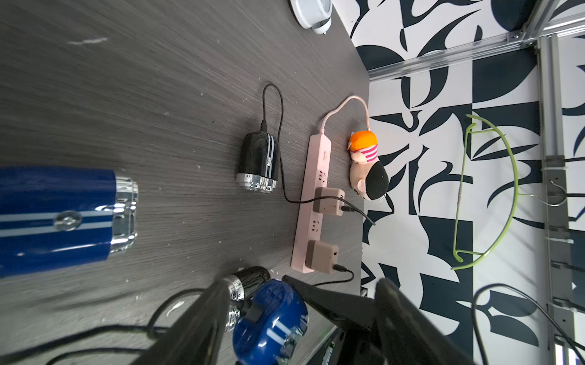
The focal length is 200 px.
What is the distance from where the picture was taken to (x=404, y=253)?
25.31 inches

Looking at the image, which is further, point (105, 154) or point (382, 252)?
point (382, 252)

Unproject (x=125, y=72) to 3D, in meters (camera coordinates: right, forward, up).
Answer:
(-0.136, 0.160, 0.076)

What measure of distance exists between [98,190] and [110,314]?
9.7 centimetres

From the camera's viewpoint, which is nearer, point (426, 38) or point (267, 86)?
point (267, 86)

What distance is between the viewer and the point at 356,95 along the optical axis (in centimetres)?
62.2

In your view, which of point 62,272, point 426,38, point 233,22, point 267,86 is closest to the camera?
point 62,272

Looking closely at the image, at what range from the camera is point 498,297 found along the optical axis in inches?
20.19

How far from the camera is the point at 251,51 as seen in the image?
27.0 cm

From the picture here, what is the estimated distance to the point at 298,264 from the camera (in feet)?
1.10

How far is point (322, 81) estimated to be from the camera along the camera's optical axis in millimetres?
434

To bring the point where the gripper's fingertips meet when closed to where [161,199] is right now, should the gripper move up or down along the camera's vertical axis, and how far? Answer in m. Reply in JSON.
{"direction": "up", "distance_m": 0.031}

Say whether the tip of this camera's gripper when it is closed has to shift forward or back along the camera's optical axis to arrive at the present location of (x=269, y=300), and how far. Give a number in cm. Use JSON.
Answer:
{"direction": "forward", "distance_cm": 4.6}

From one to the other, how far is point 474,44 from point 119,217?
2.847 ft

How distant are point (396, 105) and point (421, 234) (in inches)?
16.11

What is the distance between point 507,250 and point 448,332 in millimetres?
259

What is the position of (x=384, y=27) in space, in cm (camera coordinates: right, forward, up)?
(24.5, 57.7, 39.3)

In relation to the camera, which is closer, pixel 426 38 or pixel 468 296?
pixel 468 296

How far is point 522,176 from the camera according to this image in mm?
515

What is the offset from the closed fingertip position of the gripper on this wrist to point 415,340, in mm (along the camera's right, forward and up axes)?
(35, -34, 4)

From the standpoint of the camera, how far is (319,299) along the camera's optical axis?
163mm

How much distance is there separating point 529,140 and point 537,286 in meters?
0.33

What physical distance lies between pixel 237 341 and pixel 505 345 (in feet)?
2.34

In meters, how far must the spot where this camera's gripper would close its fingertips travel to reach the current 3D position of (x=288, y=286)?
0.07

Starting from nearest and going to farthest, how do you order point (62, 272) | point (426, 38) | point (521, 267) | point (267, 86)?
1. point (62, 272)
2. point (267, 86)
3. point (521, 267)
4. point (426, 38)

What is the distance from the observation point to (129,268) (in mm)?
162

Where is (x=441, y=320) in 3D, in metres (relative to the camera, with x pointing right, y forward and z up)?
(0.402, 0.573, -0.381)
